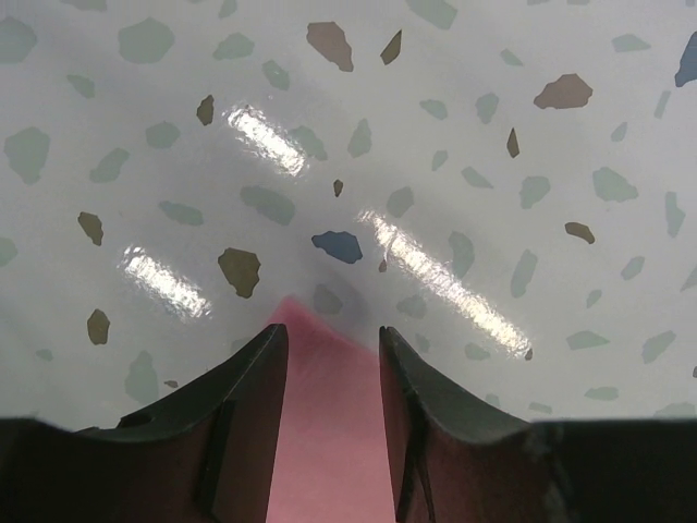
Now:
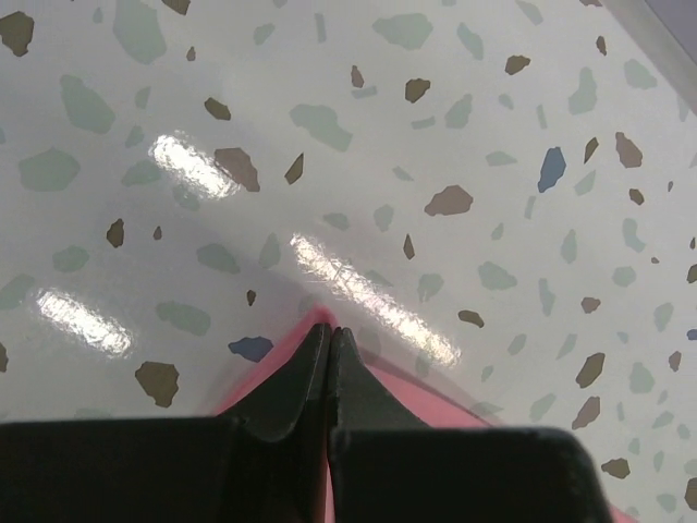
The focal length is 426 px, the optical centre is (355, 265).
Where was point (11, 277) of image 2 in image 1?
[108, 150]
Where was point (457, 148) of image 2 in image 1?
[578, 29]
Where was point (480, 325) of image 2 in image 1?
[590, 241]
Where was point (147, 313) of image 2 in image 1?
[232, 196]
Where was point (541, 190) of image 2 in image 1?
[679, 83]
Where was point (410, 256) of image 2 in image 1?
[513, 154]
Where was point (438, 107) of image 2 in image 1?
out of view
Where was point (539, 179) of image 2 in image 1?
[677, 70]
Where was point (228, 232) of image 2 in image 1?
[317, 115]
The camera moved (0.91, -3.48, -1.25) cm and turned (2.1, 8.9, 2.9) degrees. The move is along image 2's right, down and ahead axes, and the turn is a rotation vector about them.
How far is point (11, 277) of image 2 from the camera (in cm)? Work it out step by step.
Same point in image 1: (108, 150)
Lens distortion: small
With the camera's turn undone = (108, 150) rotated by (-2.1, -8.9, -2.9) degrees = (7, 170)
Shift in y = 170 - 277 = -107 px
Pixels from centre = 170 - 265 = -95 px
Depth = (focal length * move down - pixels from centre * move ahead) / shift = (426 * (-3.48) - (-95) * (-1.25)) / (-107) = (-1482.48 - 118.75) / (-107) = -1601.23 / (-107) = 15.0 cm
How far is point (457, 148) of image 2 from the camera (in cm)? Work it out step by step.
Same point in image 1: (578, 29)
Lens distortion: small
With the camera's turn undone = (578, 29) rotated by (-2.1, -8.9, -2.9) degrees = (486, 54)
Shift in y = 54 - 148 = -94 px
Pixels from centre = 54 - 265 = -211 px
Depth = (focal length * move down - pixels from centre * move ahead) / shift = (426 * (-3.48) - (-211) * (-1.25)) / (-94) = (-1482.48 - 263.75) / (-94) = -1746.23 / (-94) = 18.6 cm
